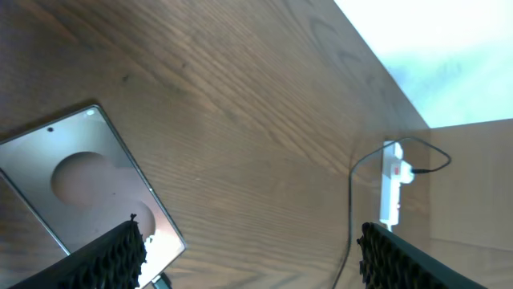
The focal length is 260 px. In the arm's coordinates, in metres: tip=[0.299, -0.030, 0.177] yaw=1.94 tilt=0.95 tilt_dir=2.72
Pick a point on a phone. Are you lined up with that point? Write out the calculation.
Phone: at (70, 169)
Where the gripper would land if lowered straight down: (110, 205)
Error right in the image ≈ -0.032 m
Error up in the image ≈ 0.028 m
Image right, in the arm's axes = (cos(yaw), sin(yaw)) = (cos(1.94), sin(1.94)) = (-0.361, 0.933)
Image up, in the arm's axes = (-sin(yaw), cos(yaw)) = (-0.933, -0.361)
Move = error right × image right + error up × image up = -0.032 × (-0.361, 0.933) + 0.028 × (-0.933, -0.361) = (-0.015, -0.040) m
Goal = tip + move = (0.299, -0.030) + (-0.015, -0.040) = (0.284, -0.070) m
Length of the move = √((-0.015)² + (-0.040)²) = 0.043 m
Lined up (within 0.02 m)? 0.043 ≥ 0.02, so no
